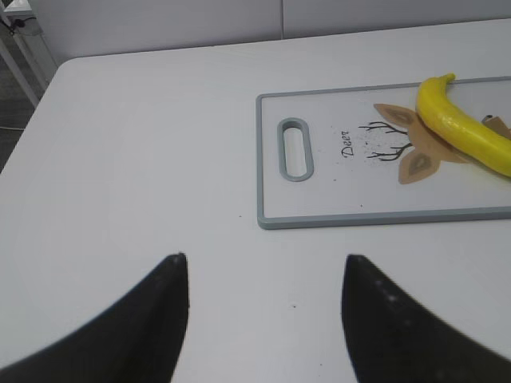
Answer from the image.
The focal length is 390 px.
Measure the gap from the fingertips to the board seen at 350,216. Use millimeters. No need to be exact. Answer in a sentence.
The board seen at 350,216 sits 306 millimetres from the gripper's fingertips.

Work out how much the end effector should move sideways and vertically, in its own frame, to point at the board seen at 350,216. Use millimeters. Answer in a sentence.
The gripper should go 94 millimetres to the right and 107 millimetres down.

